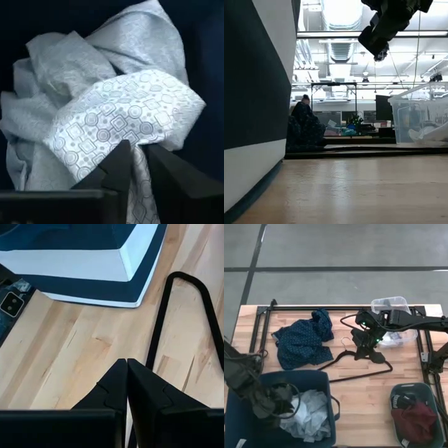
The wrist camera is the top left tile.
<question>With depth held fixed, what translation aligns the gripper with the pale blue-white shirt near 106,118? A rough figure will do.</question>
<answer>Go 0.02 m left and 0.02 m up.</answer>
